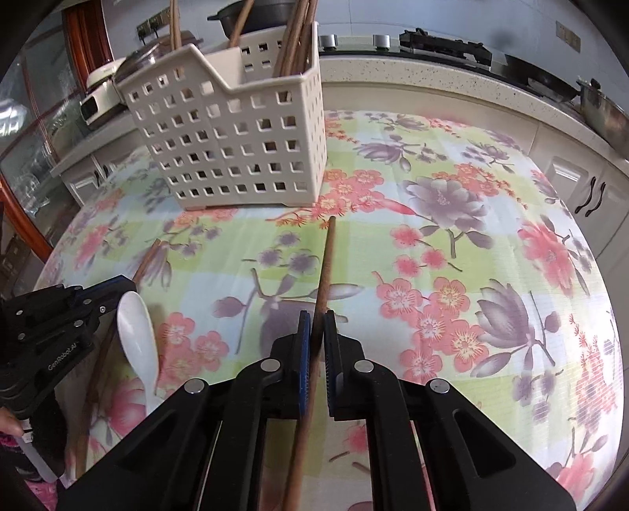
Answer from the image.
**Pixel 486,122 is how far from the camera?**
Pixel 486,122 sits 29.0 centimeters from the camera.

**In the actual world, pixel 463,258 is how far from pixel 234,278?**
Taking depth into account, pixel 463,258 and pixel 234,278 are 16.5 centimeters apart.

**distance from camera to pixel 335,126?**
Seen from the camera, pixel 335,126 lies at a depth of 30.3 centimeters.

